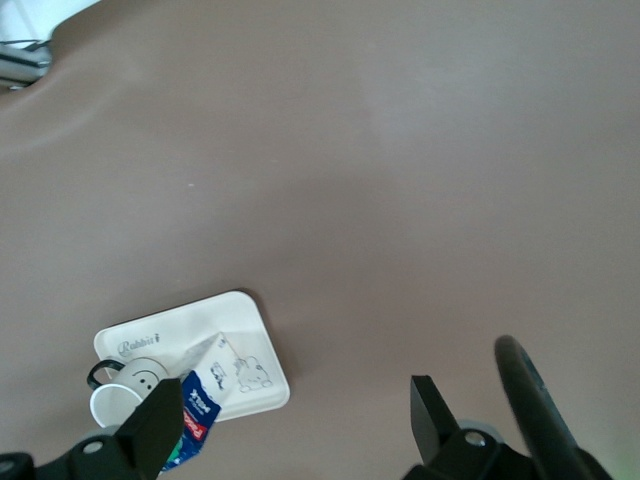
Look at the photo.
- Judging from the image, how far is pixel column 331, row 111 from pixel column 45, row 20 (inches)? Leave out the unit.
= 16.2
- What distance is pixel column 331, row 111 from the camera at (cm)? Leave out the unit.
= 53.8
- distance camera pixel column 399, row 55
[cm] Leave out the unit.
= 51.1
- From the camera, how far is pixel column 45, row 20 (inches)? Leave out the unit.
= 20.8
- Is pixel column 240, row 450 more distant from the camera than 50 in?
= No.
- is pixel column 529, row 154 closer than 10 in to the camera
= No.
